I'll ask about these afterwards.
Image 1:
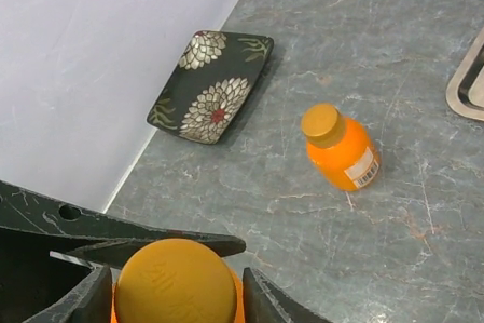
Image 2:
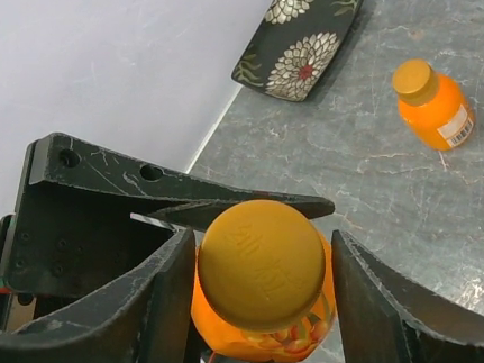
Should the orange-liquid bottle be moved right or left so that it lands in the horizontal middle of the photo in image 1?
left
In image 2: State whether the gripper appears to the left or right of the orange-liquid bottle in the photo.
left
